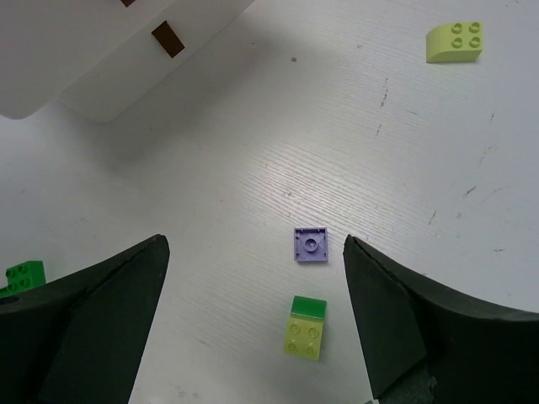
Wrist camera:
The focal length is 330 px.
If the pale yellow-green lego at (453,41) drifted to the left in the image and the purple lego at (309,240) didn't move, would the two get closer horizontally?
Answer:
yes
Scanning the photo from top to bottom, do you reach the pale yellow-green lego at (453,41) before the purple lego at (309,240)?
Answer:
yes
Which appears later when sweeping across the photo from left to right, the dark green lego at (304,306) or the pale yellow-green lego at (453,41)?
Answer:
the pale yellow-green lego
